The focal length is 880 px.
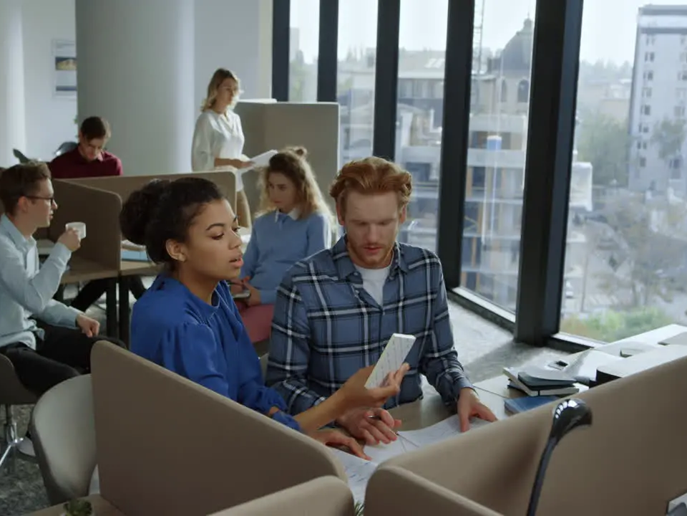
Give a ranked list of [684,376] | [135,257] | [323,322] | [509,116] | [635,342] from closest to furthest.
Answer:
[684,376], [323,322], [635,342], [135,257], [509,116]

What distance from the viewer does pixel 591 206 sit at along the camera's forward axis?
5.00m

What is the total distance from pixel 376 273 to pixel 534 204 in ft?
9.53

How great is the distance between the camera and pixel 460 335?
545 cm

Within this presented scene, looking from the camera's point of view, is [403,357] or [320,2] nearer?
[403,357]

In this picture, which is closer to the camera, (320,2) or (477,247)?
(477,247)

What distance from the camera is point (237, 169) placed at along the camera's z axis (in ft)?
19.5

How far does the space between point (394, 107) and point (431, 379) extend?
4.59m

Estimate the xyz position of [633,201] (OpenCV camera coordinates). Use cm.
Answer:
(155, -30, 478)

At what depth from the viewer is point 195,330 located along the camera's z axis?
193cm

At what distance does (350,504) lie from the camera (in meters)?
1.16

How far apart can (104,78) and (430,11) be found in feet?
8.03

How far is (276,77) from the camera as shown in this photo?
8.25 m

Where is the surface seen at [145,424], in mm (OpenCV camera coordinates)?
(-352, 296, 1549)

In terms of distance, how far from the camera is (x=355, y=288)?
2.32 metres

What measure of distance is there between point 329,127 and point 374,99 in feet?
2.12

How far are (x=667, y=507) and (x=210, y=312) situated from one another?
41.8 inches

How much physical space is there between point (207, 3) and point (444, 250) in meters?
3.41

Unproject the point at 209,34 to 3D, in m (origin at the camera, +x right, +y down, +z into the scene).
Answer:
(-1.24, -2.05, 8.04)

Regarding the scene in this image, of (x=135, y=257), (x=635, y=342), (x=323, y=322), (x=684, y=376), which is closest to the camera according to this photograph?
(x=684, y=376)

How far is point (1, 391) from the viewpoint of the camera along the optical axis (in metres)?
3.06

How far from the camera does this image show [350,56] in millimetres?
7213

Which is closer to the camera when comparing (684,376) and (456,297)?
(684,376)
